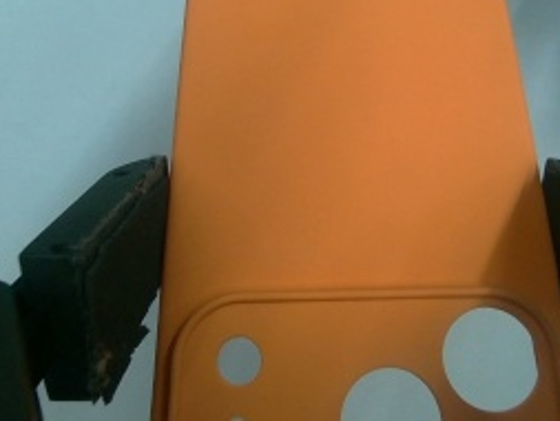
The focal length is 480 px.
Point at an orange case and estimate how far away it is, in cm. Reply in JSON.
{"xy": [359, 216], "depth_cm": 8.2}
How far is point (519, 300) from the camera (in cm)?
7.8
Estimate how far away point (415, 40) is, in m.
0.095
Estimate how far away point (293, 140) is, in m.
0.087
